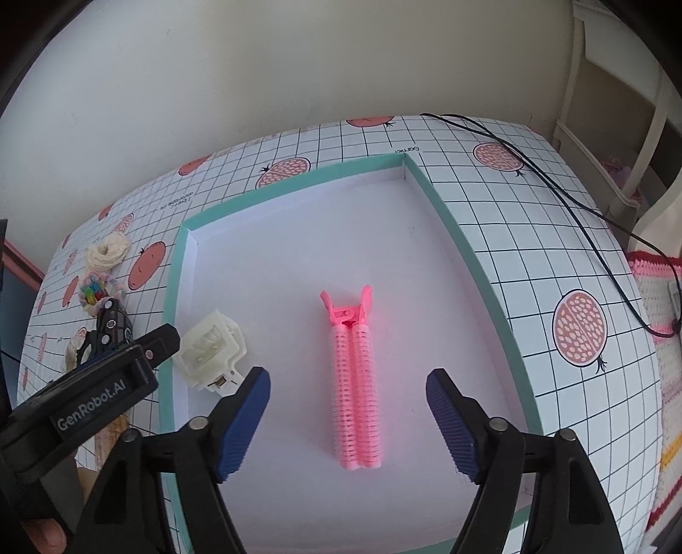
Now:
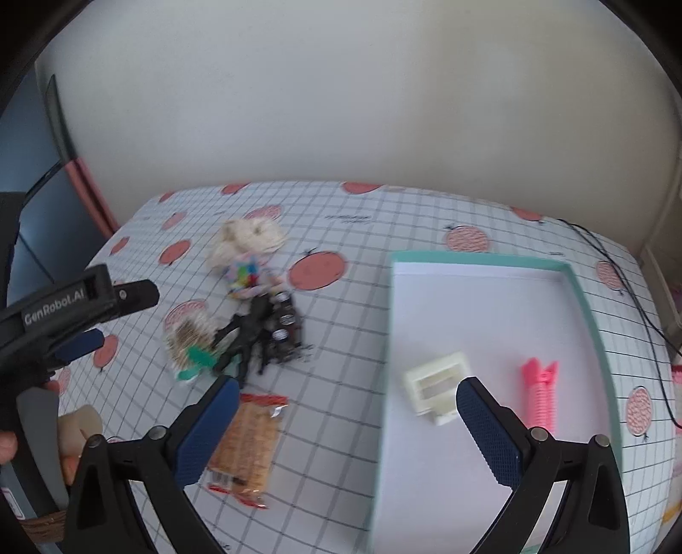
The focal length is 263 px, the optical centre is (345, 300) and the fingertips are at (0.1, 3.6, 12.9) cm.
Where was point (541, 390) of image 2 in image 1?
[339, 336]
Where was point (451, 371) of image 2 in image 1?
[210, 337]
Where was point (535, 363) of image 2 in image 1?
[326, 299]
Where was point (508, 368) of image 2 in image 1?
[313, 310]
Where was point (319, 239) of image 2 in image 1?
[151, 234]
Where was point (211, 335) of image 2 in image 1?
[76, 357]
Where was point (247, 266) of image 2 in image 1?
[90, 287]
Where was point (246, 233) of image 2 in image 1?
[94, 256]
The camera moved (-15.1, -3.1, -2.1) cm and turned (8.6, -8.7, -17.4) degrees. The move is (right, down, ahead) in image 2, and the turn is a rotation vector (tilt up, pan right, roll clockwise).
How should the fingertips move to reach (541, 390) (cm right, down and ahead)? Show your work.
Match in image 1: (339, 336)
Lens distortion: too large to triangulate
Depth by eye ≈ 16.2 cm
Right of the camera ≈ 16.1 cm
Down from the camera ≈ 7.4 cm
From the fingertips = (right, down, depth) − fingertips = (16.1, 7.4, 16.2) − (0.1, 3.6, 12.9) = (16.0, 3.8, 3.3) cm
Between the fingers? no
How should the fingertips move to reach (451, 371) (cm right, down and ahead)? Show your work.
Match in image 1: (210, 337)
Lens distortion: too large to triangulate
Depth by eye ≈ 18.5 cm
Right of the camera ≈ 8.1 cm
Down from the camera ≈ 5.4 cm
From the fingertips = (right, down, depth) − fingertips = (8.1, 5.4, 18.5) − (0.1, 3.6, 12.9) = (8.0, 1.8, 5.6) cm
Between the fingers? no
